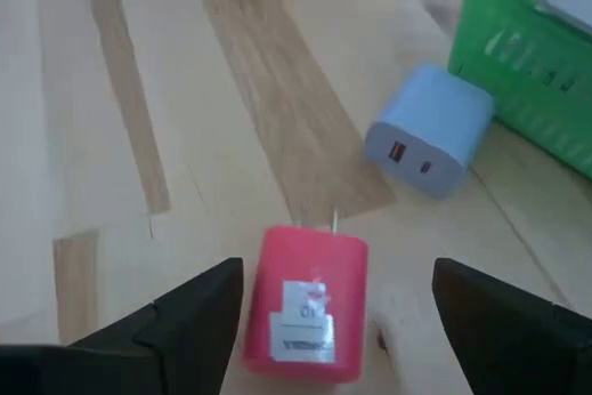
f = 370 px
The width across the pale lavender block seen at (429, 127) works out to 4cm.
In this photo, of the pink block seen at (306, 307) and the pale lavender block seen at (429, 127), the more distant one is the pale lavender block.
